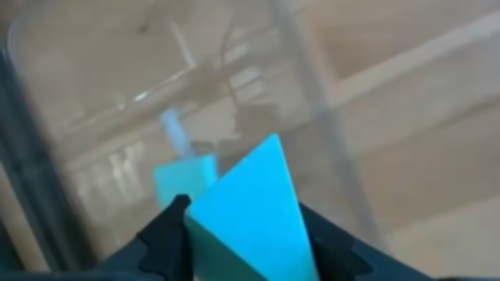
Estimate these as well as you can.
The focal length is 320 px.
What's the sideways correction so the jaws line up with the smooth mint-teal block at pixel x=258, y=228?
right: 0.002 metres
